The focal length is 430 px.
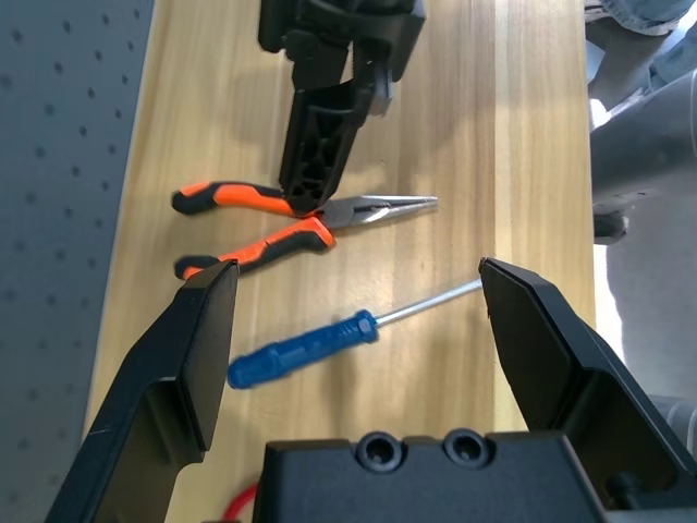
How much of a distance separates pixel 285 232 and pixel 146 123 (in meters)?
0.14

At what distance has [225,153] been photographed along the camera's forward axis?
28.7cm

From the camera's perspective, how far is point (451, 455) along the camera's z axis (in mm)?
61

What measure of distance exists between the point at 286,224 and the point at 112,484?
0.701ft

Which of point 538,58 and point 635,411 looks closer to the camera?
point 635,411

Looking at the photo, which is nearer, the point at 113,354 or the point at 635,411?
the point at 635,411

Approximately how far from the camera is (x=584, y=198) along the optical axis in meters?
0.24

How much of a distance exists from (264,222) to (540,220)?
0.544ft

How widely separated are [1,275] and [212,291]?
162mm

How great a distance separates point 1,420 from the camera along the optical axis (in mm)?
202

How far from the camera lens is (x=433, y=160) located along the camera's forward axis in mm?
256

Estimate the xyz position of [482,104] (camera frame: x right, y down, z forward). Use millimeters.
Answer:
(83, -98, 262)

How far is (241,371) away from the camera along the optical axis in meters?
0.24

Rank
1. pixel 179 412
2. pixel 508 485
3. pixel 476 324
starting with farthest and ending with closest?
pixel 476 324 > pixel 179 412 > pixel 508 485

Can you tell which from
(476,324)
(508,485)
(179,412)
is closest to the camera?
(508,485)

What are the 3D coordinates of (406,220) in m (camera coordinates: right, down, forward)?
(0.034, -0.025, 0.253)

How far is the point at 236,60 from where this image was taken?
0.980 ft

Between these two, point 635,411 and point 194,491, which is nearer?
point 635,411

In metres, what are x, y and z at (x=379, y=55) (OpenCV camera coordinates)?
(0.013, -0.086, 0.175)

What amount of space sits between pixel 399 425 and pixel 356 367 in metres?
0.04

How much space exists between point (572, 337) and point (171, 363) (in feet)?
0.26

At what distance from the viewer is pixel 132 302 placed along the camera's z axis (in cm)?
27.9

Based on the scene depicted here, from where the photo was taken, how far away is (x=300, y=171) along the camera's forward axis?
207 millimetres
